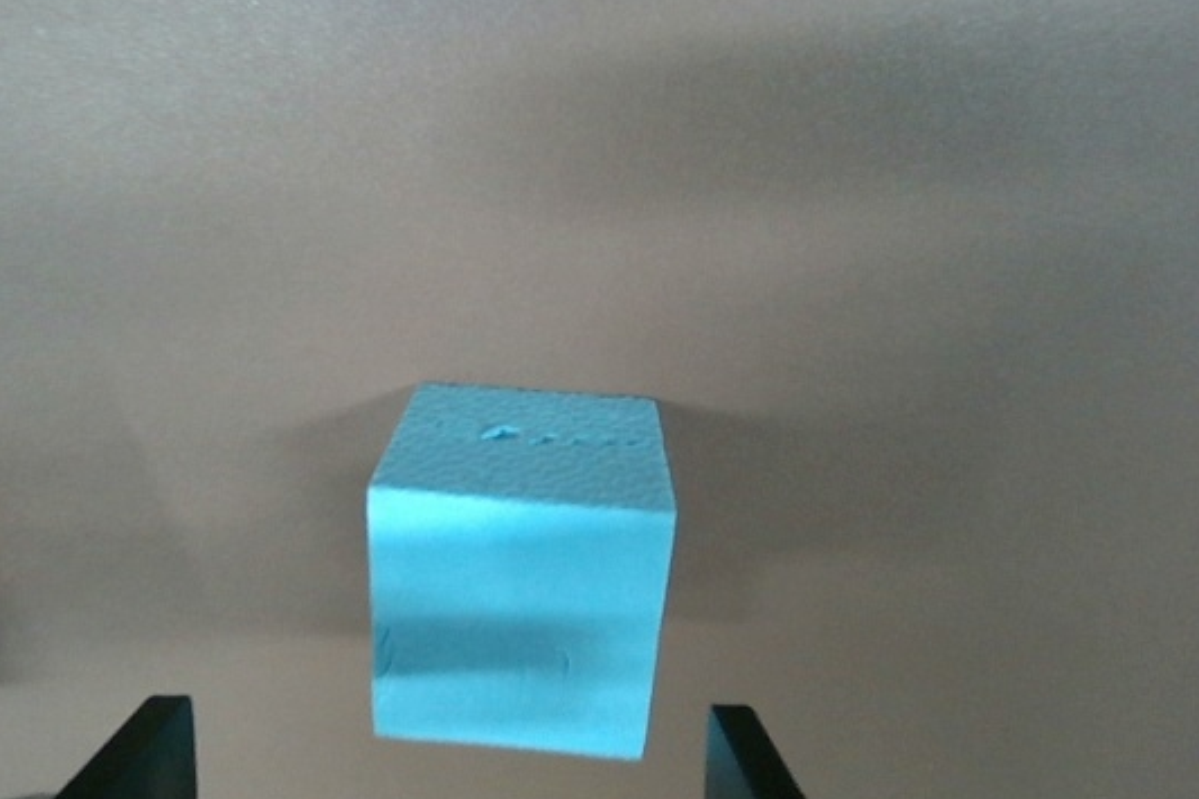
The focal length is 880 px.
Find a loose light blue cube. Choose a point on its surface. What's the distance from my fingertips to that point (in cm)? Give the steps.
Where the fingertips would meet: pixel (451, 749), depth: about 16.4 cm
Loose light blue cube: pixel (523, 590), depth: about 17.2 cm
Forward = object depth - fingertip depth = 17.2 - 16.4 = 0.8 cm
Right of the fingertips: about 1.4 cm
Down from the fingertips: about -2.8 cm
Straight-line distance = sqrt(forward^2 + right^2 + down^2) = sqrt(0.8^2 + 1.4^2 + (-2.8)^2) = 3.2 cm
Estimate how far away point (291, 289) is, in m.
0.21
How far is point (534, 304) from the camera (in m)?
0.21
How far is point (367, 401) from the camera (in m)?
0.22
